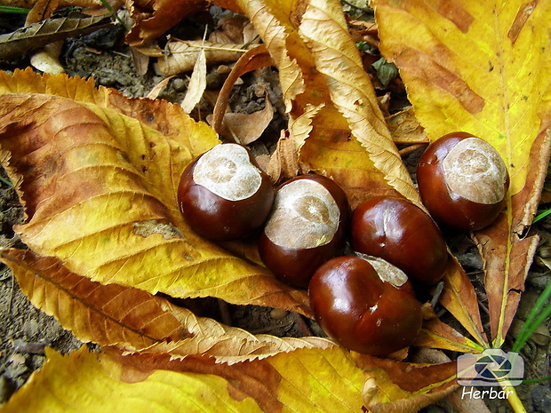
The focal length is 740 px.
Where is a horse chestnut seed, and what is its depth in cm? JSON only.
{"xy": [304, 228], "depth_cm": 20.6}
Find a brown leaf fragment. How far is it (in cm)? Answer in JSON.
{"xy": [191, 53], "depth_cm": 26.1}
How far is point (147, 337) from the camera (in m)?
0.200
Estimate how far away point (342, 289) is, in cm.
19.3
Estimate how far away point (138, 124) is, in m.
0.224
